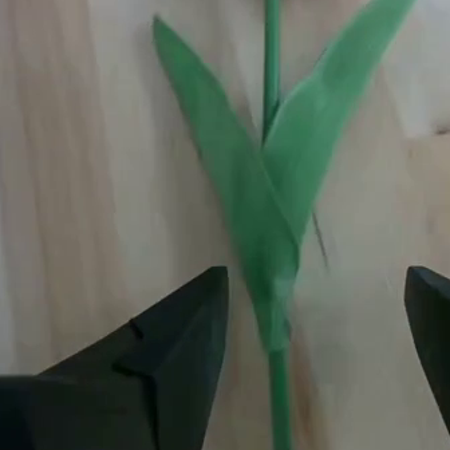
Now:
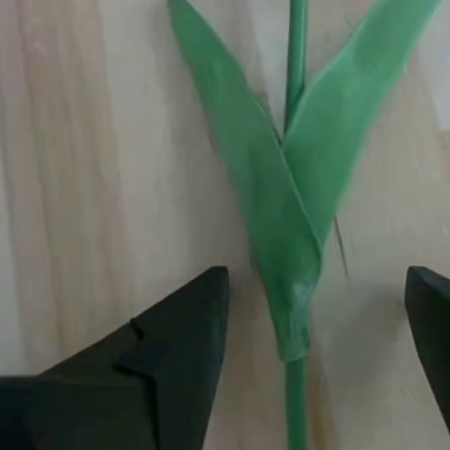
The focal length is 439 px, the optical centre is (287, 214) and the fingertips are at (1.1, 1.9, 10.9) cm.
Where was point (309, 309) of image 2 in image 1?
[289, 302]
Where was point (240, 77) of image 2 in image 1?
[222, 94]
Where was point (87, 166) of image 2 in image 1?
[79, 173]
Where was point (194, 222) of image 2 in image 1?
[181, 224]
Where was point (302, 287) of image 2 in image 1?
[282, 282]
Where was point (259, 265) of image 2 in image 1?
[242, 263]
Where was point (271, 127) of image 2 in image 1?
[252, 137]
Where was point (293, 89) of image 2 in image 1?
[271, 104]
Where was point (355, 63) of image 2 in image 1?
[324, 83]
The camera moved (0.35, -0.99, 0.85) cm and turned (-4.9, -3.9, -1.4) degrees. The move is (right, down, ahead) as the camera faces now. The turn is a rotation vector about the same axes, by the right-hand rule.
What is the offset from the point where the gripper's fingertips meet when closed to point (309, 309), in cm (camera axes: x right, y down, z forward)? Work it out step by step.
Match in image 1: (289, 302)
Lens distortion: small
With the camera's turn undone = (289, 302) rotated by (4.9, 3.9, 1.4) degrees = (317, 264)
Parallax in y = 264 - 309 = -45 px
Pixels from centre = 264 - 214 = 50 px
Depth = (focal length · move down - pixels from centre · move ahead) / parallax = (439 · (-0.99) - 50 · 0.85) / (-45) = (-434.61 - 42.5) / (-45) = -477.11 / (-45) = 10.6 cm
Right of the camera = (x - centre x) · depth / focal length = (309 - 287) · 10.6 / 439 = 0.5 cm
Down from the camera = (y - centre y) · depth / focal length = (309 - 214) · 10.6 / 439 = 2.3 cm
From the fingertips = (right, down, depth) - fingertips = (0.5, 2.3, 10.6) - (1.1, 1.9, 10.9) = (-0.6, 0.4, -0.3) cm
Would the fingertips close on that exact spot? yes
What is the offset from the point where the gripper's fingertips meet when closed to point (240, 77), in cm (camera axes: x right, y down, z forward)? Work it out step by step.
Match in image 1: (222, 94)
Lens distortion: small
With the camera's turn undone = (222, 94) rotated by (4.9, 3.9, 1.4) degrees = (254, 52)
Parallax in y = 52 - 77 = -25 px
Pixels from centre = 52 - 214 = -162 px
Depth = (focal length · move down - pixels from centre · move ahead) / parallax = (439 · (-0.99) - (-162) · 0.85) / (-25) = (-434.61 - (-137.7)) / (-25) = -296.91 / (-25) = 11.9 cm
Right of the camera = (x - centre x) · depth / focal length = (240 - 287) · 11.9 / 439 = -1.3 cm
Down from the camera = (y - centre y) · depth / focal length = (77 - 214) · 11.9 / 439 = -3.7 cm
From the fingertips = (right, down, depth) - fingertips = (-1.3, -3.7, 11.9) - (1.1, 1.9, 10.9) = (-2.4, -5.6, 1.0) cm
Would the fingertips close on that exact spot? no
